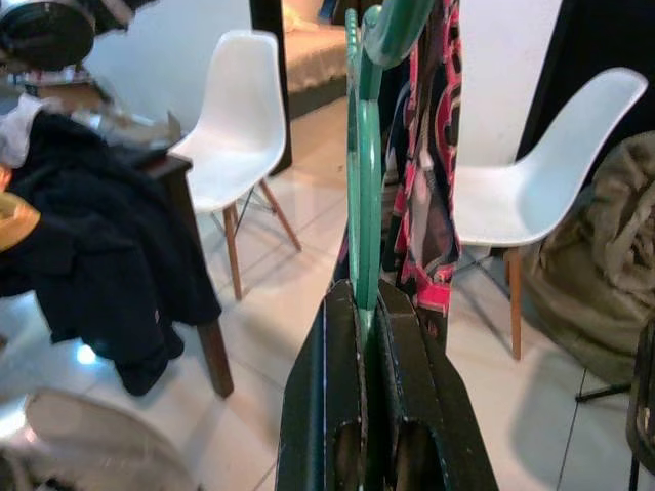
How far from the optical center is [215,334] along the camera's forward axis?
3.097ft

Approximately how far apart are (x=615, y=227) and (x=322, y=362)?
1.133m

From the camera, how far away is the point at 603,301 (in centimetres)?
101.8

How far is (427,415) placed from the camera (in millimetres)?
65

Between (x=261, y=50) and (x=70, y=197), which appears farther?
(x=261, y=50)

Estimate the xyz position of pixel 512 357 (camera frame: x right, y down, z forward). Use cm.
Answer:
(50.5, 30.5, 114.4)

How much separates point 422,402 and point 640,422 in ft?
2.687

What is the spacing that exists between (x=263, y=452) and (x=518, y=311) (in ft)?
2.367

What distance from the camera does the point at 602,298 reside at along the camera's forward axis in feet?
3.341

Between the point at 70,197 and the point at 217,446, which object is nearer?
the point at 70,197

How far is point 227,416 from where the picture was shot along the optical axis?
3.388 feet

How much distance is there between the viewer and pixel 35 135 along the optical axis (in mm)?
581

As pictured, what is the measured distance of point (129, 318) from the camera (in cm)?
61.4

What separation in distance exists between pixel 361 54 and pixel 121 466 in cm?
51.3

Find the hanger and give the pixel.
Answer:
[362, 203]

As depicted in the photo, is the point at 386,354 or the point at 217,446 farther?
the point at 217,446

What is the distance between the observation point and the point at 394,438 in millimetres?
66

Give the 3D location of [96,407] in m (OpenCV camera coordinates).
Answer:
(-0.247, 0.173, 0.448)
